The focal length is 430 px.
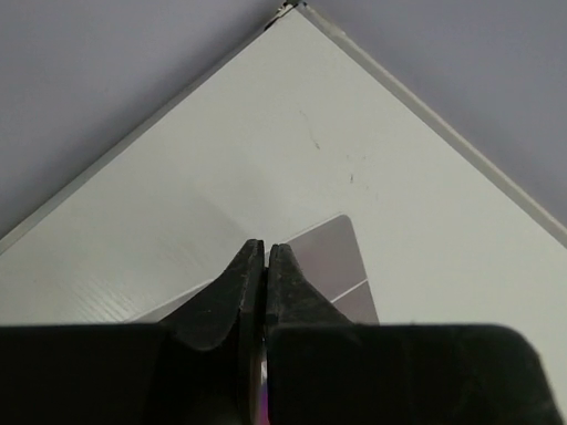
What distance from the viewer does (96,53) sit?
30.0cm

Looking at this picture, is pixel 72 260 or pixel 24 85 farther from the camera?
pixel 72 260

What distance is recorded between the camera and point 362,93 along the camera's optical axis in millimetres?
514

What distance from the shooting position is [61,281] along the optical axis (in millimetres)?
340

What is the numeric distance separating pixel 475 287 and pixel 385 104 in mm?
234

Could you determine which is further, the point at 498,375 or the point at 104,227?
the point at 104,227

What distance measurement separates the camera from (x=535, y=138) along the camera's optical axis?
0.51 meters

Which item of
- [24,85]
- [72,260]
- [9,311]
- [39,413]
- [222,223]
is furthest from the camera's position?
[222,223]

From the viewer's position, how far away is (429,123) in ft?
1.77

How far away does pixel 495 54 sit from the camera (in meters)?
0.46

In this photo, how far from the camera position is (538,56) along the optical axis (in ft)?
1.43

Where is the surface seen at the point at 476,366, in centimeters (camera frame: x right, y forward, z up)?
(1.4, 3.2, -1.1)

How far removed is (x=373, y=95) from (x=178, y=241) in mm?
294

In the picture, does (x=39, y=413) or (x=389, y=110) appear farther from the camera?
(x=389, y=110)

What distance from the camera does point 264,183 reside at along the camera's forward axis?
1.404 feet

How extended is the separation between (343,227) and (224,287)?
198 millimetres

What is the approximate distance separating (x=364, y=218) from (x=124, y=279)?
0.24 m

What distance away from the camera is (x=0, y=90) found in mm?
248

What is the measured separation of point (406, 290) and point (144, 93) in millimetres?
321

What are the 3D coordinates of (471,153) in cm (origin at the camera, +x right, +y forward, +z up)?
(24.0, 54.9, 7.6)

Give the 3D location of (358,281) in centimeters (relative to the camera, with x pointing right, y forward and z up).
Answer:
(5.2, 30.2, -4.8)

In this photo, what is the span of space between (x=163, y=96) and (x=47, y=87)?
0.531 feet

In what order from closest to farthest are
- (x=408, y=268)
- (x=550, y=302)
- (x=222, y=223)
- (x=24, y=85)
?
(x=24, y=85), (x=222, y=223), (x=408, y=268), (x=550, y=302)
